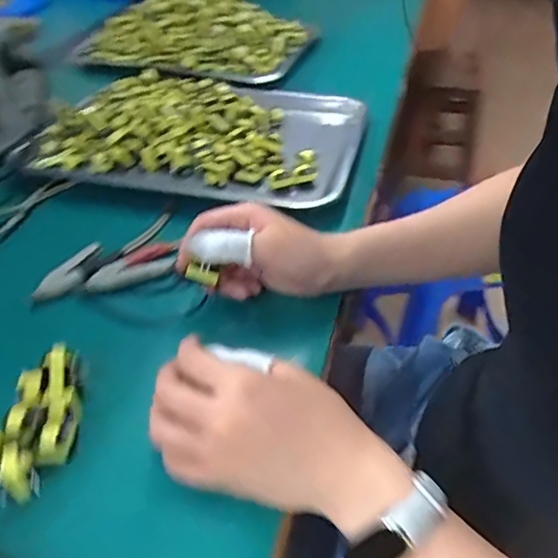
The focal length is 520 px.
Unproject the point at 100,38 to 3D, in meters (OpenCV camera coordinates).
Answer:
(-0.300, -0.404, 0.867)

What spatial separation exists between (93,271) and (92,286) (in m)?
0.018

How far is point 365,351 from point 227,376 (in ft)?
0.876

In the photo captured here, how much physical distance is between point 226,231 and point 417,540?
247mm

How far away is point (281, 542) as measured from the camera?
0.297m

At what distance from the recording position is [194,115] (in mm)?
638

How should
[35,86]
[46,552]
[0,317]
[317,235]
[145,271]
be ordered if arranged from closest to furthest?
1. [46,552]
2. [317,235]
3. [145,271]
4. [0,317]
5. [35,86]

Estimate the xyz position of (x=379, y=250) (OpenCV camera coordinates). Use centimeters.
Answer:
(8.3, -2.4, 42.7)

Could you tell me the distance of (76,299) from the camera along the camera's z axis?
45.1cm

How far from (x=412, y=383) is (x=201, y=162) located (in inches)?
12.68

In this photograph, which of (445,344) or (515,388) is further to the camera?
(445,344)

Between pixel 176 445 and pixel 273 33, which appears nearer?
pixel 176 445

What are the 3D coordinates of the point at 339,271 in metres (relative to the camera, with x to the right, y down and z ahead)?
(0.048, -0.006, 0.411)

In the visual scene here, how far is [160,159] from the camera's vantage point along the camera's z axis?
1.952 feet

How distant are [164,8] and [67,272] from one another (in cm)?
60.0

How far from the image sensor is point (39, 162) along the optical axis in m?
0.587

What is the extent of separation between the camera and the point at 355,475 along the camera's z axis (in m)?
0.302

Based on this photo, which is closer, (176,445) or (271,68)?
(176,445)

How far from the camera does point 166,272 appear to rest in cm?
46.8

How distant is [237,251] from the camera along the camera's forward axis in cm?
39.3

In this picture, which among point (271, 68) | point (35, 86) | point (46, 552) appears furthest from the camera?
point (271, 68)

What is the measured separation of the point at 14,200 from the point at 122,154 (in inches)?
4.99

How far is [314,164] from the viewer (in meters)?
0.577
